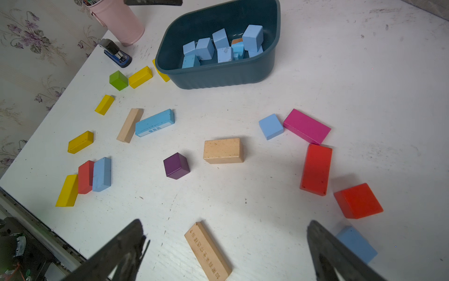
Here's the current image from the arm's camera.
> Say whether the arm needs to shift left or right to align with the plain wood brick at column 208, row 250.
Left, that's it.
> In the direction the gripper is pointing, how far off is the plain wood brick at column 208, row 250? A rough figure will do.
I'd say 7 cm.
